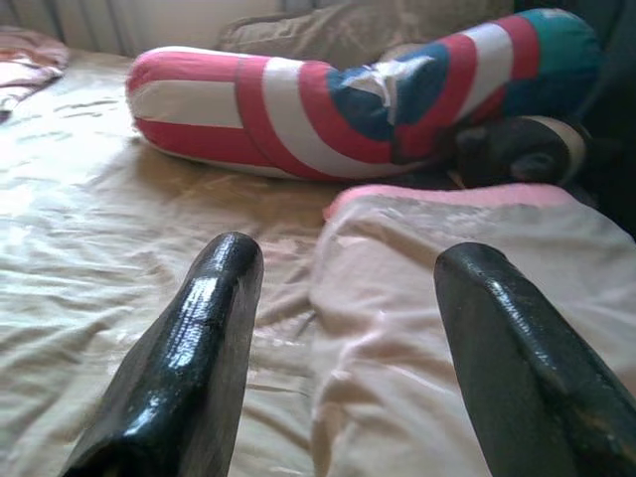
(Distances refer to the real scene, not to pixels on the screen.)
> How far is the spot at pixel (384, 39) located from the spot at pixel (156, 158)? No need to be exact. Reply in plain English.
Measured point to point, the spot at pixel (384, 39) and the spot at pixel (156, 158) are 28 inches apart.
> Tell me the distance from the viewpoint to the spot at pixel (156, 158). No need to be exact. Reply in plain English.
Along the camera's viewing axis, the spot at pixel (156, 158) is 31 inches out.
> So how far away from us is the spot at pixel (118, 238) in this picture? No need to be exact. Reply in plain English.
The distance between the lens and the spot at pixel (118, 238) is 23 inches.
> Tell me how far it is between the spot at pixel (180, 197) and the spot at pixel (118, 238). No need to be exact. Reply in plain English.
The distance from the spot at pixel (180, 197) to the spot at pixel (118, 238) is 6 inches.
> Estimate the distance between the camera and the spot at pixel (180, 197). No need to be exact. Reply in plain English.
Seen from the camera, the spot at pixel (180, 197) lies at a depth of 27 inches.
